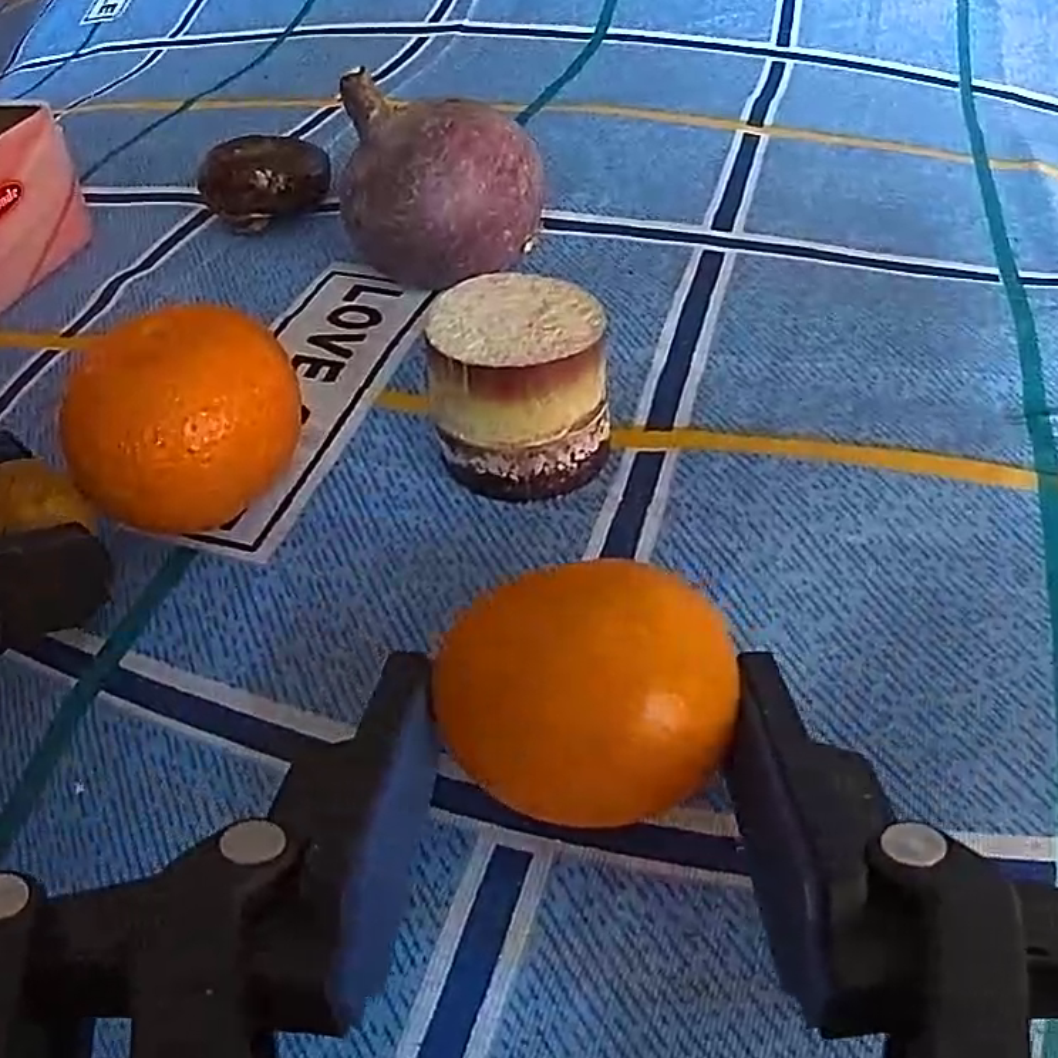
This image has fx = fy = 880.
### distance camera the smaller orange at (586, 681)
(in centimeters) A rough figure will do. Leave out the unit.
10

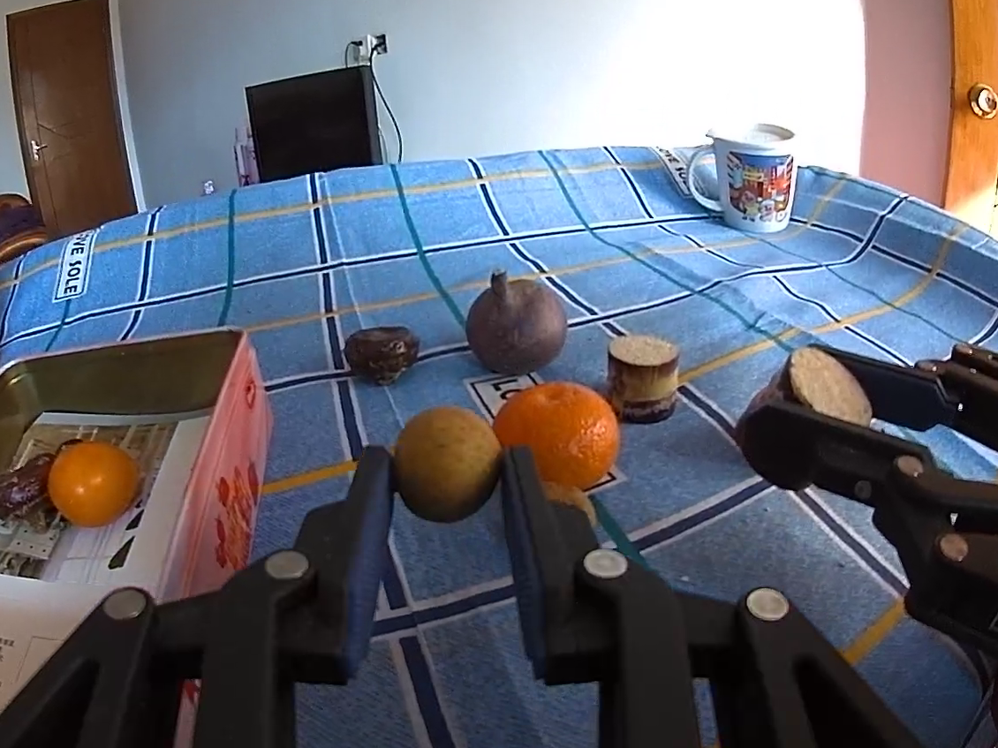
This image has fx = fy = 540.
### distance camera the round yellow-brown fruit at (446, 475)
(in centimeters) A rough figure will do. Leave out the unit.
11

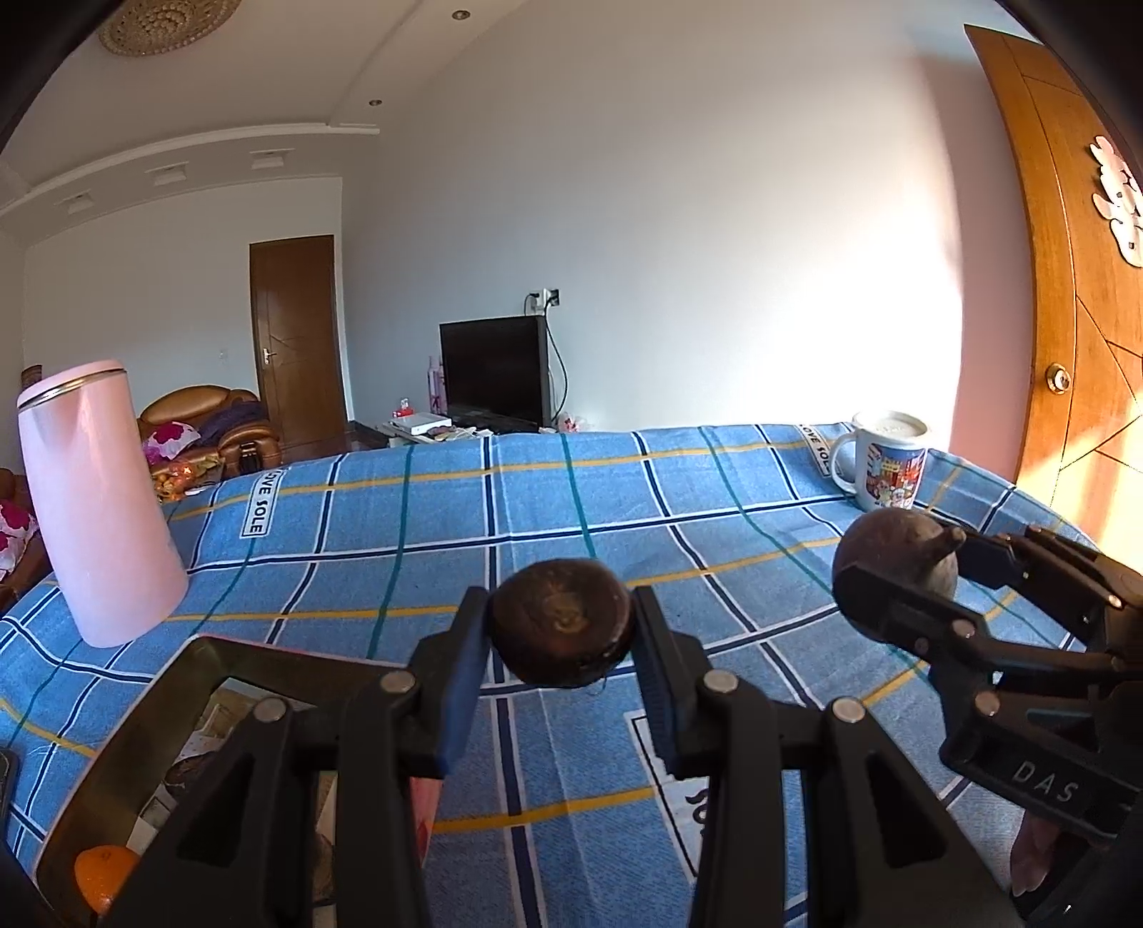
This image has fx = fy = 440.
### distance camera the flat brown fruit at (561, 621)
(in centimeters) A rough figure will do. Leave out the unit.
10

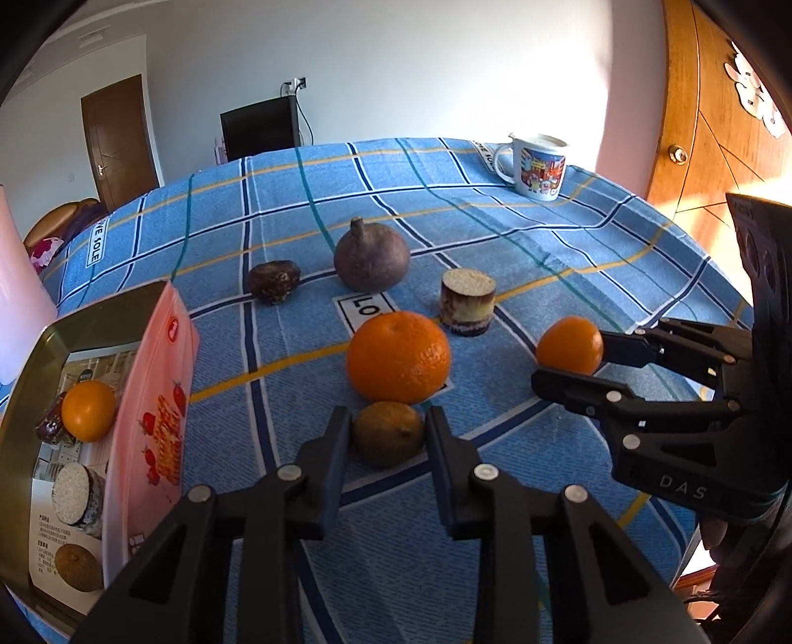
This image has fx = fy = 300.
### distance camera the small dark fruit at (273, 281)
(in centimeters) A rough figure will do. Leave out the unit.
19

